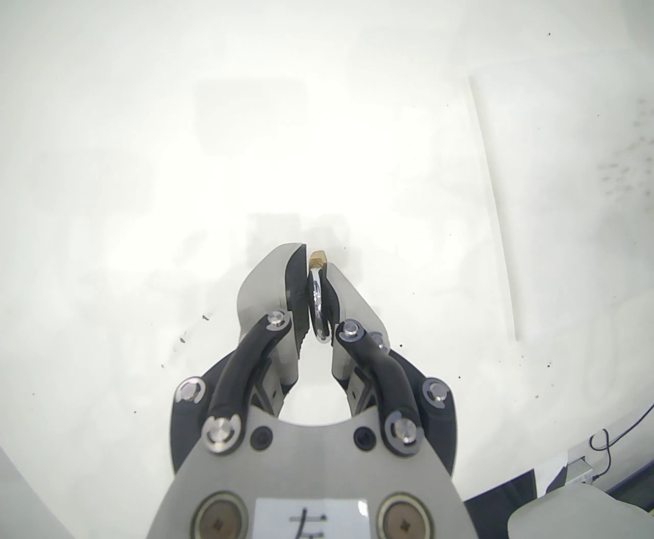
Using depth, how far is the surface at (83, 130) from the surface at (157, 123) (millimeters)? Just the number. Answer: 51
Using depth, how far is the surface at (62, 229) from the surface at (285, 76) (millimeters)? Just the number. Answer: 182
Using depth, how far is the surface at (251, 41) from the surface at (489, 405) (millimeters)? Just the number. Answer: 323
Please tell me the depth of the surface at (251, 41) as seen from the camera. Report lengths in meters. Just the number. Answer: 0.145
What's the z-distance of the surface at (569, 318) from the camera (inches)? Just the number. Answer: 7.4
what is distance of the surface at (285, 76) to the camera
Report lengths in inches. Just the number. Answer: 5.9
